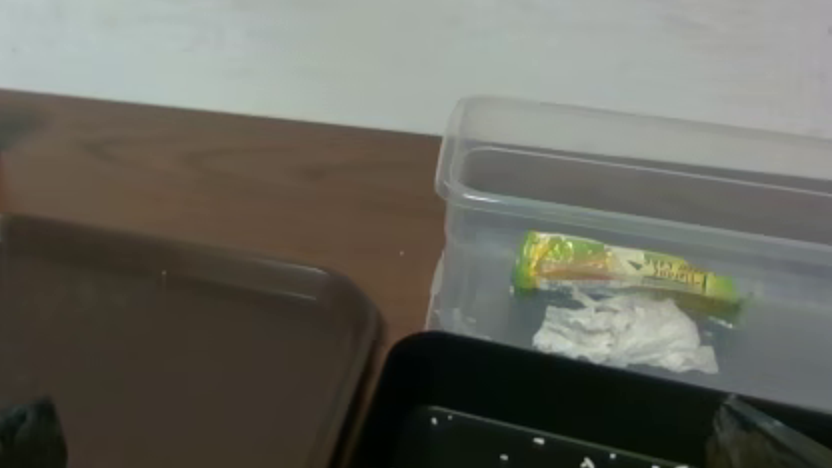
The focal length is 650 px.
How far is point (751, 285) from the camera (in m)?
0.393
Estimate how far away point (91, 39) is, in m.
0.621
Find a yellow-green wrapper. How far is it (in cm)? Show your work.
Location: (565, 261)
Opposite edges: (518, 258), (737, 290)
Span in pixels = sqrt((737 - 518)^2 + (290 - 258)^2) = 221 px
True span: about 13.1 cm
Depth = focal length * true span / span in pixels = 650 * 13.1 / 221 = 38.5 cm
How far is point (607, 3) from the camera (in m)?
0.532
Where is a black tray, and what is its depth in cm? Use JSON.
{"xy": [507, 397], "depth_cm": 30.9}
